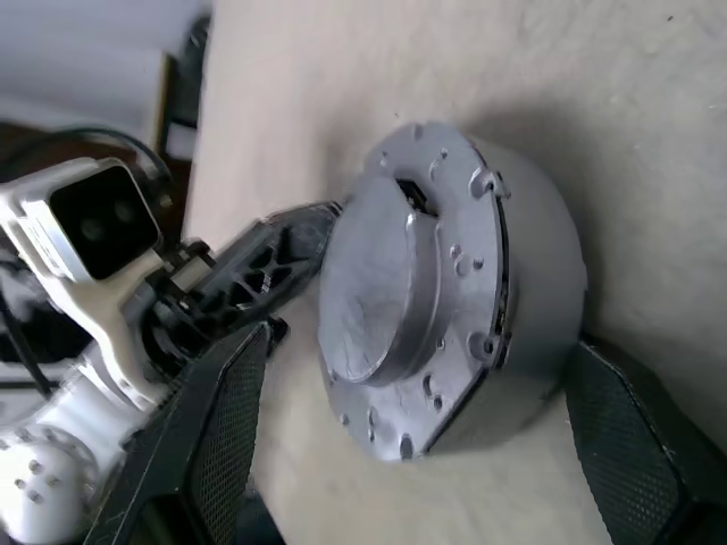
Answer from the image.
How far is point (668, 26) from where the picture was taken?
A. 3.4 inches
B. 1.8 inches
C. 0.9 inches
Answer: A
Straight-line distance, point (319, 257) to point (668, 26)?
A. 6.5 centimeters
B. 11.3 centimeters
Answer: B
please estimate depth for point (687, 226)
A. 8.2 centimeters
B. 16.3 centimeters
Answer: A
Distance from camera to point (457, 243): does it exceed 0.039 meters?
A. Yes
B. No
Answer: A
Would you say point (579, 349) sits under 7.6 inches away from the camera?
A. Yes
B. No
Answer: A
